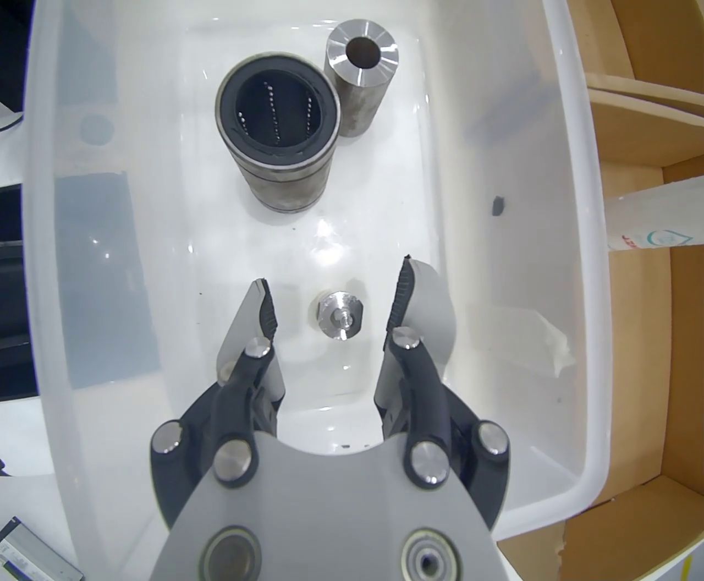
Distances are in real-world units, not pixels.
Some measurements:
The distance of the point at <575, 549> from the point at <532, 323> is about 21.7 centimetres.
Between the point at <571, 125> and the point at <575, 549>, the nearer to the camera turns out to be the point at <571, 125>.
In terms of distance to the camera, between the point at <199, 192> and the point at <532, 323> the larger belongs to the point at <199, 192>.
